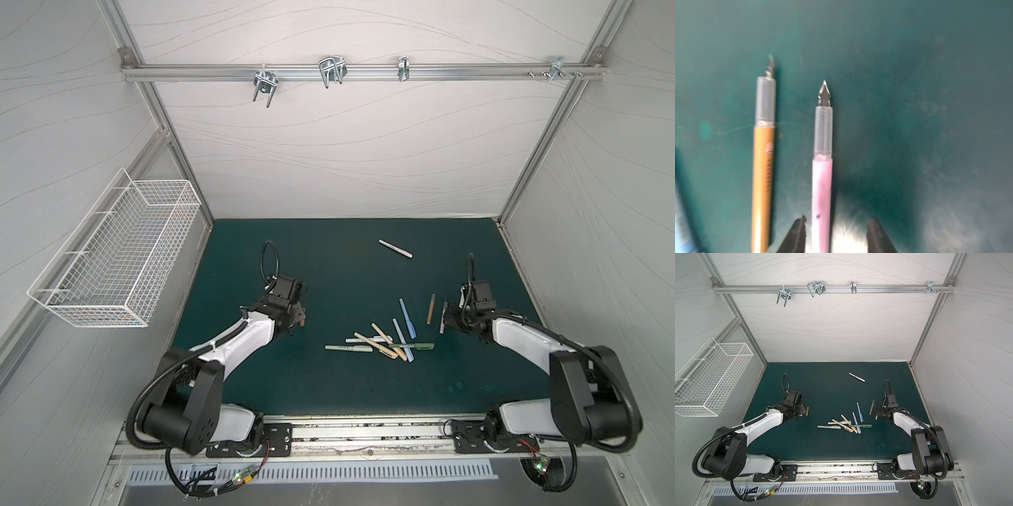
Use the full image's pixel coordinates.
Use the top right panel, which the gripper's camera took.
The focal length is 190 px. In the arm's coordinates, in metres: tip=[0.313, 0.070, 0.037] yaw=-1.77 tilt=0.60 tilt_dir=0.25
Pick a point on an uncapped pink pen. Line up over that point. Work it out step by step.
Uncapped pink pen: at (821, 181)
Where the gripper would land: (844, 212)
Offset right in the picture ≈ -0.011 m
Offset up in the picture ≈ 0.019 m
Picture right, in the arm's axes = (cos(yaw), sin(yaw)) = (cos(-1.77), sin(-1.77)) = (-0.198, -0.980)
Picture up, in the arm's axes = (-sin(yaw), cos(yaw)) = (0.980, -0.198)
Move = offset right × picture right + offset up × picture up = -0.011 × (-0.198, -0.980) + 0.019 × (0.980, -0.198) = (0.021, 0.007) m
Goal = tip + move = (0.313, 0.070) + (0.021, 0.007) = (0.334, 0.077) m
Distance to move = √(0.021² + 0.007²) = 0.022 m
Lined up before moving (within 0.02 m)? 0.022 ≥ 0.02, so no
